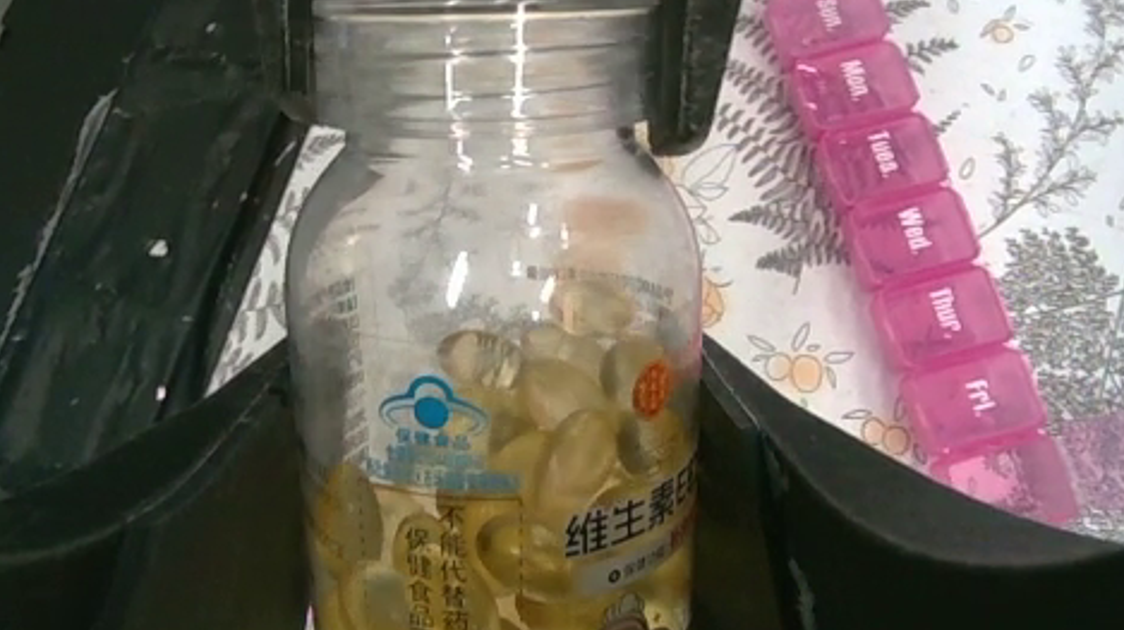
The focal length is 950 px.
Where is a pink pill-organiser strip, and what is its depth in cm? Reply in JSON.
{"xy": [971, 396], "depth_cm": 29.9}
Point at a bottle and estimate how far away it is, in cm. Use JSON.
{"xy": [497, 269], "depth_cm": 9.7}
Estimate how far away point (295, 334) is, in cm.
11.1
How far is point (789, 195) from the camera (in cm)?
34.3
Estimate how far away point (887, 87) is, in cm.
32.9
